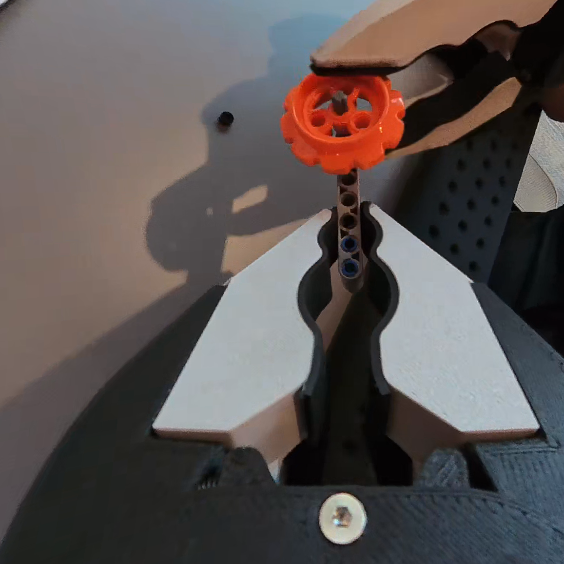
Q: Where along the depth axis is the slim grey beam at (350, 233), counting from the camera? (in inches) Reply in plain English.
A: Looking through the camera, the slim grey beam at (350, 233) is about 5.0 in away.
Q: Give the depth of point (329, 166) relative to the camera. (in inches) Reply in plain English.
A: Point (329, 166) has a depth from the camera of 4.6 in.
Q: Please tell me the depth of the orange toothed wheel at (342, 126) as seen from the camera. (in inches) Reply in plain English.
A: The distance between the lens and the orange toothed wheel at (342, 126) is 4.5 in.
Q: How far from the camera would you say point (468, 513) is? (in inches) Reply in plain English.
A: Along the camera's viewing axis, point (468, 513) is 2.0 in out.
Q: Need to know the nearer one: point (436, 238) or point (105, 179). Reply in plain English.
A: For point (436, 238) versus point (105, 179), closer to the camera is point (105, 179).
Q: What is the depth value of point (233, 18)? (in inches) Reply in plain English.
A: Measured from the camera, point (233, 18) is 9.2 in away.
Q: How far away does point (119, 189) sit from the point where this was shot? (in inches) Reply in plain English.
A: Point (119, 189) lies at roughly 8.3 in from the camera.
